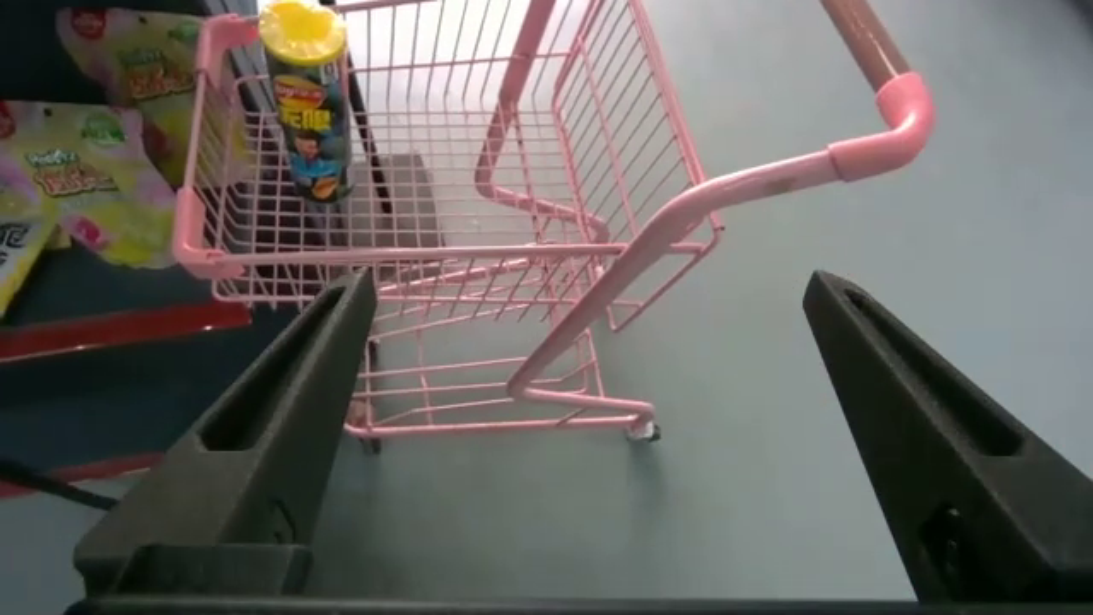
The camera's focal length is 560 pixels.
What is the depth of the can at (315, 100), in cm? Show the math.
Actual span ≈ 6.1 cm
Edges: (276, 102), (346, 100)
Apparent span = √((346 − 276)² + (102 − 100)²) = 70 px
Distance from the camera = focal length × actual span ÷ apparent span = 560 × 6.1 ÷ 70 = 48.8 cm
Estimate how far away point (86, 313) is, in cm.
65.3
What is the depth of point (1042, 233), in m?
1.58
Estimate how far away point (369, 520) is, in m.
1.07
